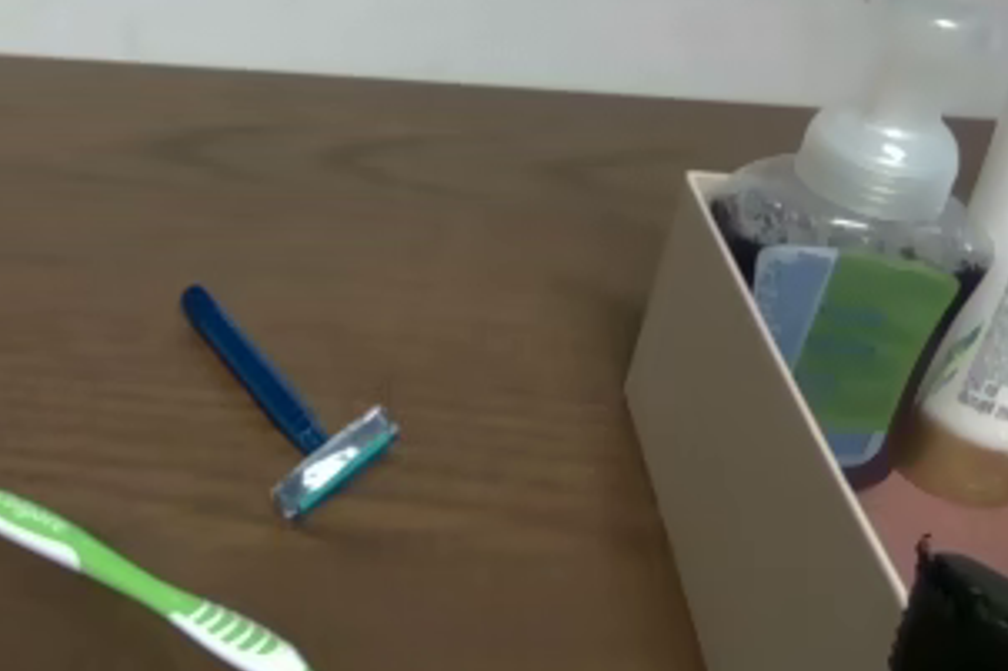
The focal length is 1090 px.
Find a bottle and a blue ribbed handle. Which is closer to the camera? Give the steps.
Bottle: at (862, 252), depth: about 30.5 cm
Blue ribbed handle: at (245, 362), depth: about 37.6 cm
Comparison: 30.5 < 37.6
Answer: bottle
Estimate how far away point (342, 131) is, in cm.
56.1
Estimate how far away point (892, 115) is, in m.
0.298
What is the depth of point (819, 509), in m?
0.236
